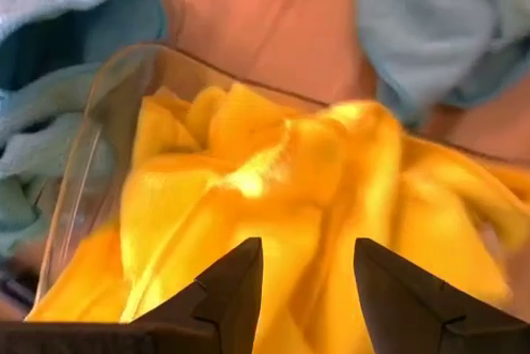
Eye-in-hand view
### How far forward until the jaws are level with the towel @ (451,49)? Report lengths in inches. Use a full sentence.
The axial distance from the jaws to the towel @ (451,49) is 5.6 inches.

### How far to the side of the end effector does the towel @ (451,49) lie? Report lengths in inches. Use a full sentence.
Laterally, the towel @ (451,49) lies away from the gripper tips by 3.9 inches to the right.

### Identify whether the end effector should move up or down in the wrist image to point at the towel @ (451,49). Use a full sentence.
To be aimed dead at the towel @ (451,49), I should move in my camera view up.

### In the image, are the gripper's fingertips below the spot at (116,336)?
No.

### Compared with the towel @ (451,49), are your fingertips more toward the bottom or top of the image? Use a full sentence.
The fingertips are nearer the bottom of the image than the towel @ (451,49).

